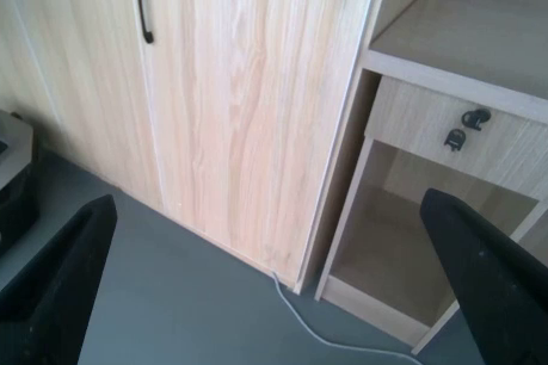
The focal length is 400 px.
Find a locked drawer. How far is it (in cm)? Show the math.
Position in the image: (534, 159)
Opposite edges: (474, 175), (495, 110)
Size in pixels = √((495 - 474)² + (175 - 110)²) = 68 px
Real size ≈ 10.2 cm
Distance from the camera = focal length × real size / size in pixels = 400 × 10.2 / 68 = 60.0 cm
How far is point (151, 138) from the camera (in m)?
0.96
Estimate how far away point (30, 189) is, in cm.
110.7
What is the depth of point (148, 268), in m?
1.11
